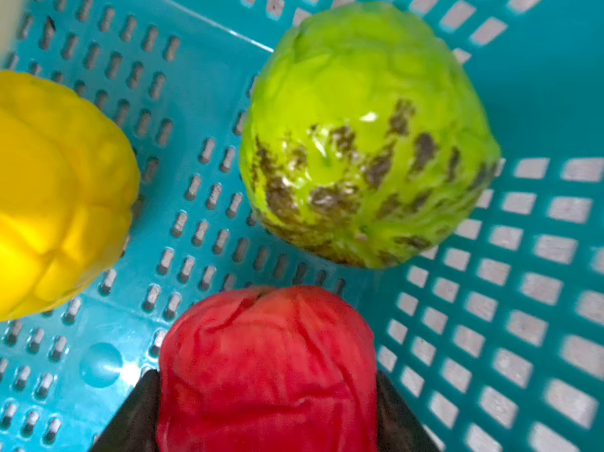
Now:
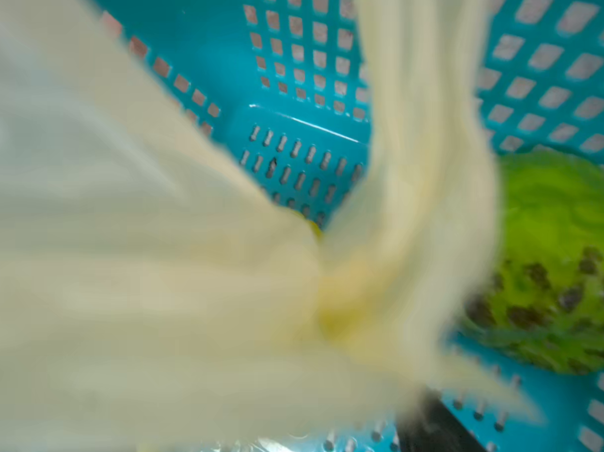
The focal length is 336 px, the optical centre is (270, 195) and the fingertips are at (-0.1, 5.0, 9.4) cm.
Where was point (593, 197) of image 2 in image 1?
[413, 43]
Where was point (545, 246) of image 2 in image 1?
[355, 101]
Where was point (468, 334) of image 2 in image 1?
[279, 234]
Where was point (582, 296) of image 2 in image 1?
[390, 165]
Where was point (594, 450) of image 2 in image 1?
[399, 340]
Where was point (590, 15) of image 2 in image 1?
out of view
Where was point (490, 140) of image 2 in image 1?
out of view
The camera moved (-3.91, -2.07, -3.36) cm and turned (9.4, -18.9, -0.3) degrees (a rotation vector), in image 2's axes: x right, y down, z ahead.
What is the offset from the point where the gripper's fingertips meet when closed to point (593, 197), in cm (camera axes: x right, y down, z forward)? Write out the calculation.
Match in image 1: (413, 43)
Lens distortion: small
With the camera's turn undone = (413, 43) rotated by (-9.4, 18.9, 0.3) degrees = (556, 81)
Disparity in y = 81 - 197 = -116 px
Pixels from centre = 81 - 195 = -114 px
Depth = (focal length * move down - pixels from centre * move ahead) / disparity = (336 * (-2.07) - (-114) * (-3.36)) / (-116) = (-695.52 - 383.04) / (-116) = -1078.56 / (-116) = 9.3 cm
Right of the camera = (x - centre x) * depth / focal length = (593 - 270) * 9.3 / 336 = 8.9 cm
Down from the camera = (y - centre y) * depth / focal length = (197 - 195) * 9.3 / 336 = 0.1 cm
From the fingertips = (right, down, depth) - fingertips = (8.9, 0.1, 9.3) - (-0.1, 5.0, 9.4) = (9.0, -4.9, -0.1) cm
Between the fingers? no
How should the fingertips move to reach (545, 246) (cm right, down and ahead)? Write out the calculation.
Match in image 1: (355, 101)
Lens distortion: small, but non-square pixels can throw off triangulation
Depth by eye: about 9.6 cm
Right of the camera = (x - centre x) * depth / focal length = (545 - 270) * 9.6 / 336 = 7.9 cm
Down from the camera = (y - centre y) * depth / focal length = (246 - 195) * 9.6 / 336 = 1.5 cm
From the fingertips = (right, down, depth) - fingertips = (7.9, 1.5, 9.6) - (-0.1, 5.0, 9.4) = (8.0, -3.5, 0.2) cm
Between the fingers? no
